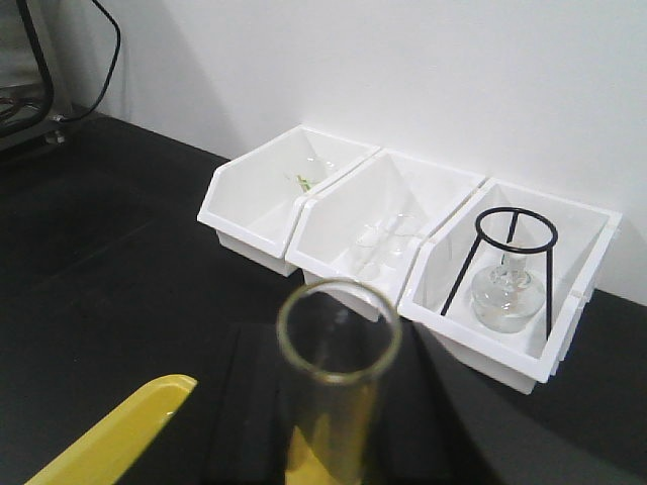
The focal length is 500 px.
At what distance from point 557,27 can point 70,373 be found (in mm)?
646

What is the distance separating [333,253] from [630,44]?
0.405 m

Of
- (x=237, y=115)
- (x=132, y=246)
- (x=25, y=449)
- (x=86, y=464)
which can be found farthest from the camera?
(x=237, y=115)

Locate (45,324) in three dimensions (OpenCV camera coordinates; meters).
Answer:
(-0.341, 0.122, 0.624)

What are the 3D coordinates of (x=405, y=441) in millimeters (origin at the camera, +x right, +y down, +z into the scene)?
(13, 35, 82)

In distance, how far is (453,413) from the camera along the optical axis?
0.080m

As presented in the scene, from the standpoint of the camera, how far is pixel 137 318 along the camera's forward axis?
627 mm

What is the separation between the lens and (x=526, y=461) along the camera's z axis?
2.65 inches

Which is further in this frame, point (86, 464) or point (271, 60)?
point (271, 60)

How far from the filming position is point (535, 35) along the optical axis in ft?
1.809

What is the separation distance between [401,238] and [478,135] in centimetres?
17.8

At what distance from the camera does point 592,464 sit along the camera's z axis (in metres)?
0.068

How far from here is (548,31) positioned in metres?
0.541

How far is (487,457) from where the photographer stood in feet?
0.223

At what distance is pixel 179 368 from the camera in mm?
559

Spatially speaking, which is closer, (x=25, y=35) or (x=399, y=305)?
(x=399, y=305)

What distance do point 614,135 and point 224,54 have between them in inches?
23.85

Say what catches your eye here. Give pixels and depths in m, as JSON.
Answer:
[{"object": "white bins", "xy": [258, 193], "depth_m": 0.768}, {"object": "close test tube", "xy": [339, 405], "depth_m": 0.084}]
